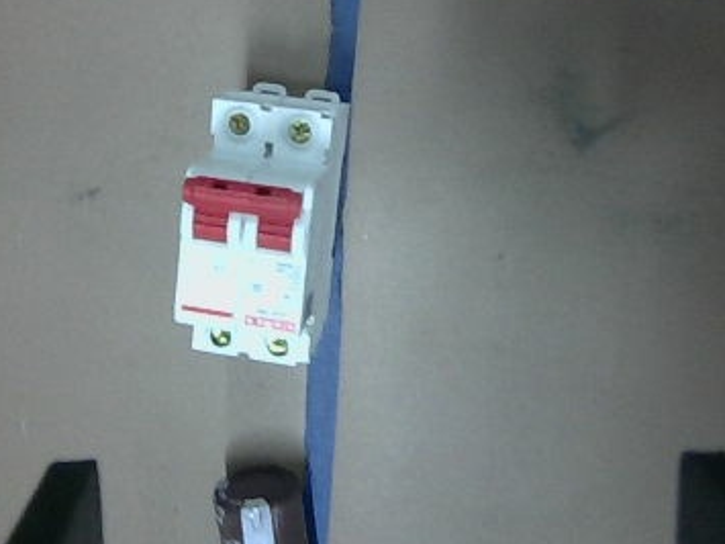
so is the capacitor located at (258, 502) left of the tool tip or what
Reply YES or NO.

YES

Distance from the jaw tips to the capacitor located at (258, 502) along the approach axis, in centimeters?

14.4 centimeters

